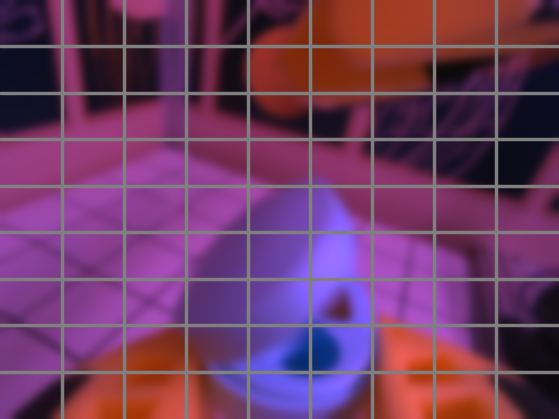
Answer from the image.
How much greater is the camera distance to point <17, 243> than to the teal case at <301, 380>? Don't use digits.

Forty-two centimetres.

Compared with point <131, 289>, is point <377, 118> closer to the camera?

No.

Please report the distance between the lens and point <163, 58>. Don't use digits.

Seventy-six centimetres.

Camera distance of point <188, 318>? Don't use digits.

Seven centimetres.

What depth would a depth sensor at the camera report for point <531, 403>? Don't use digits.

Five centimetres.

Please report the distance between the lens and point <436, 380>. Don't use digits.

Seven centimetres.

